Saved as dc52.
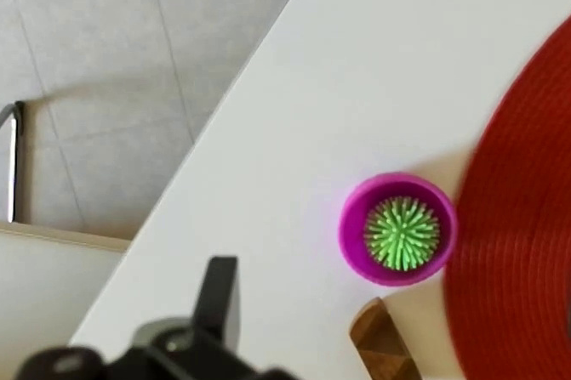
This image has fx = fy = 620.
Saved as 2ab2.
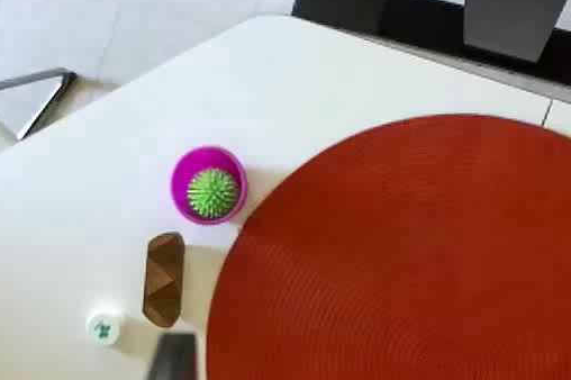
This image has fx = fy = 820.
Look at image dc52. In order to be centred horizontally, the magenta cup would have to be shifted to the left.
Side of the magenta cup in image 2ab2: left.
